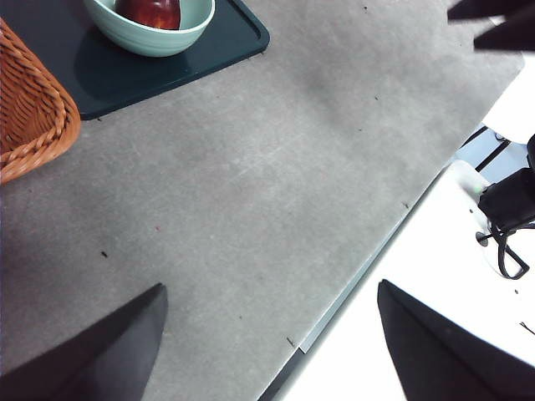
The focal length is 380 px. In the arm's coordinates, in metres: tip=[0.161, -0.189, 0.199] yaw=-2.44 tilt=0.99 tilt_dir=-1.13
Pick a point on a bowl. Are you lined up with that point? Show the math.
Bowl: at (142, 39)
Where the gripper would land if lowered straight down: (182, 379)
Offset right in the image ≈ -0.077 m
Offset up in the image ≈ 0.253 m
Image right, in the arm's axes = (cos(yaw), sin(yaw)) = (cos(-2.44), sin(-2.44)) = (-0.764, -0.645)
Image up, in the arm's axes = (-sin(yaw), cos(yaw)) = (0.645, -0.764)
Move = offset right × image right + offset up × image up = -0.077 × (-0.764, -0.645) + 0.253 × (0.645, -0.764) = (0.222, -0.144) m
New position = tip + move = (0.161, -0.189) + (0.222, -0.144) = (0.383, -0.333) m
Length of the move = √(0.222² + (-0.144)²) = 0.265 m
Lined up (within 0.02 m)? 0.265 ≥ 0.02, so no
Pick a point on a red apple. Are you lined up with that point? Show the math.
Red apple: at (160, 14)
Where the gripper would land if lowered straight down: (182, 379)
Offset right in the image ≈ -0.068 m
Offset up in the image ≈ 0.282 m
Image right, in the arm's axes = (cos(yaw), sin(yaw)) = (cos(-2.44), sin(-2.44)) = (-0.764, -0.645)
Image up, in the arm's axes = (-sin(yaw), cos(yaw)) = (0.645, -0.764)
Move = offset right × image right + offset up × image up = -0.068 × (-0.764, -0.645) + 0.282 × (0.645, -0.764) = (0.234, -0.172) m
New position = tip + move = (0.161, -0.189) + (0.234, -0.172) = (0.395, -0.361) m
Length of the move = √(0.234² + (-0.172)²) = 0.290 m
Lined up (within 0.02 m)? 0.290 ≥ 0.02, so no
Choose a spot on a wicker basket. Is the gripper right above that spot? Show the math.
Wicker basket: at (39, 116)
Where the gripper would land if lowered straight down: (182, 379)
Offset right in the image ≈ -0.125 m
Offset up in the image ≈ 0.149 m
Image right, in the arm's axes = (cos(yaw), sin(yaw)) = (cos(-2.44), sin(-2.44)) = (-0.764, -0.645)
Image up, in the arm's axes = (-sin(yaw), cos(yaw)) = (0.645, -0.764)
Move = offset right × image right + offset up × image up = -0.125 × (-0.764, -0.645) + 0.149 × (0.645, -0.764) = (0.192, -0.033) m
New position = tip + move = (0.161, -0.189) + (0.192, -0.033) = (0.353, -0.222) m
Length of the move = √(0.192² + (-0.033)²) = 0.195 m
Lined up (within 0.02 m)? 0.195 ≥ 0.02, so no
